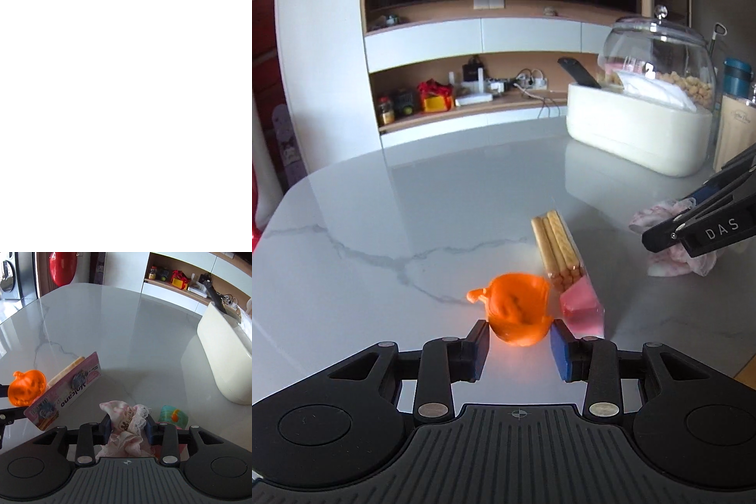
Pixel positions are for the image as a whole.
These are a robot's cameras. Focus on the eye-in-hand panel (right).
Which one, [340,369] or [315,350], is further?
[315,350]

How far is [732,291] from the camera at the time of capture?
8.25 inches

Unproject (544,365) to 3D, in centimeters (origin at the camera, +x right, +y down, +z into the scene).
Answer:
(2.6, 7.3, 17.9)

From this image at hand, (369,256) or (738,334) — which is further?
(369,256)

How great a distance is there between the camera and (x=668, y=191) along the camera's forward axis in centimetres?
35.4

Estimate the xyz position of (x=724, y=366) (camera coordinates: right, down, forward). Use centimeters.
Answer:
(15.7, 8.1, 15.7)

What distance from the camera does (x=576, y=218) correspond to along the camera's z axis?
0.310 metres

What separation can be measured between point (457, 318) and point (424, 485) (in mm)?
178

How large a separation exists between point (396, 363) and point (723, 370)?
0.680 feet

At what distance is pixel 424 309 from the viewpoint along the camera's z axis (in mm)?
223

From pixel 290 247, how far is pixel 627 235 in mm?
399

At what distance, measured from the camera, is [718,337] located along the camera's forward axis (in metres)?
0.177

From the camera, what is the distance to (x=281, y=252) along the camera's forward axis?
301 mm

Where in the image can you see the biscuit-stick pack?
(566, 268)

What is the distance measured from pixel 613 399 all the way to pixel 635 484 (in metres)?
0.029

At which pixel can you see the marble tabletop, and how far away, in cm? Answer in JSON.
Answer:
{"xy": [370, 218], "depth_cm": 34.1}

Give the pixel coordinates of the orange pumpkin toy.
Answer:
(517, 310)

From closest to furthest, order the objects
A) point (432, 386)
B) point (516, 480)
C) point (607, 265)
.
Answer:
point (516, 480), point (432, 386), point (607, 265)

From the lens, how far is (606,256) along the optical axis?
10.20 inches

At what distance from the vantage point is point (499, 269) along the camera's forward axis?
25.5 cm
